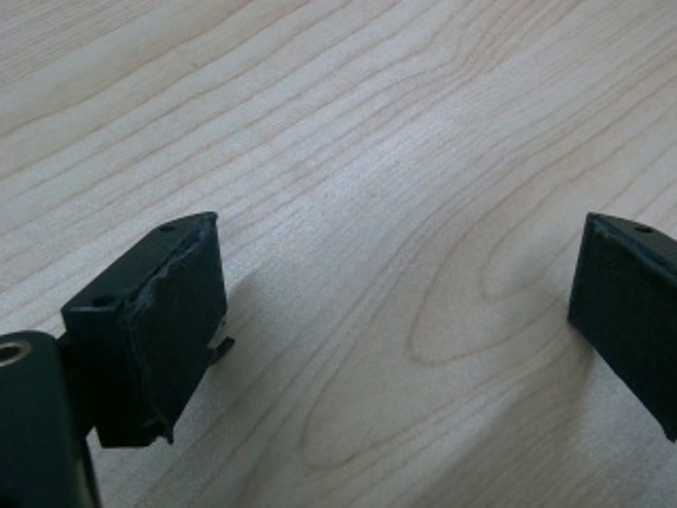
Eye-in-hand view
the spot at (364,248) depth from viewpoint: 0.107 meters
viewer distance to the spot at (614,479): 0.084 meters
estimated depth of the spot at (464,58): 0.131 meters
distance camera to the spot at (540,121): 0.120 meters
